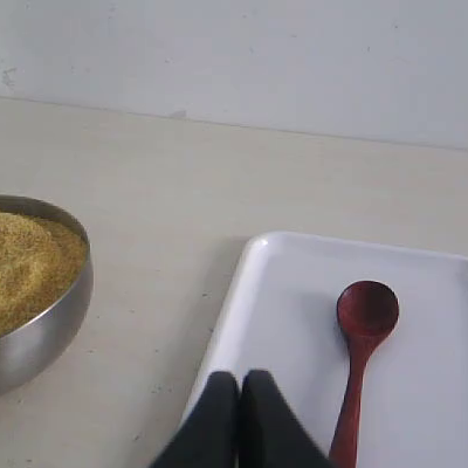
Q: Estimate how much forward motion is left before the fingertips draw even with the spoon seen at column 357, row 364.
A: About 21.0 cm.
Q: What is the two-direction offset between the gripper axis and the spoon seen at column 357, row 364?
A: 7.1 cm right / 11.6 cm down.
